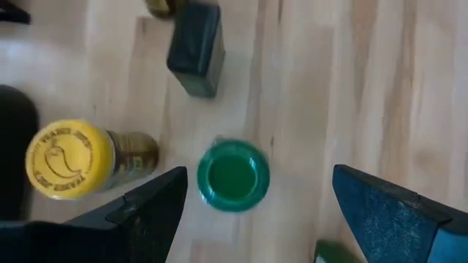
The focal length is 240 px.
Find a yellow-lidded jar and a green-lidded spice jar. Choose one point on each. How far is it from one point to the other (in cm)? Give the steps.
Yellow-lidded jar: at (85, 158), depth ≈ 14.2 cm
Green-lidded spice jar: at (232, 174), depth ≈ 14.0 cm
Gap across the image ≈ 9.0 cm
Depth gap = 14.2 − 14.0 = 0.2 cm
Total distance = √(gap across the image² + depth gap²) = √(9.0² + 0.2²) = 9.0 cm
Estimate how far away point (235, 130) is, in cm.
25.4
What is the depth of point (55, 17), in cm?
25.8
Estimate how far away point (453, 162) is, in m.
0.255
